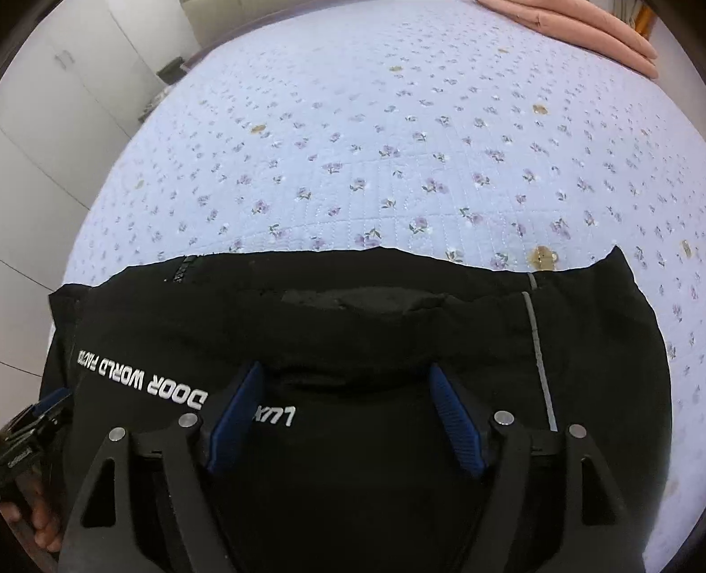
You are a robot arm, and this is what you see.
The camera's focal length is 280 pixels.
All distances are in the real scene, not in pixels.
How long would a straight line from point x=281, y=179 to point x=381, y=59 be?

About 31.5 cm

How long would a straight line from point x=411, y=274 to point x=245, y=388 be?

About 11.7 cm

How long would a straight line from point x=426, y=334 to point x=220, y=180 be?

About 28.4 cm

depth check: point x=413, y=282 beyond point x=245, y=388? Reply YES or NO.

YES

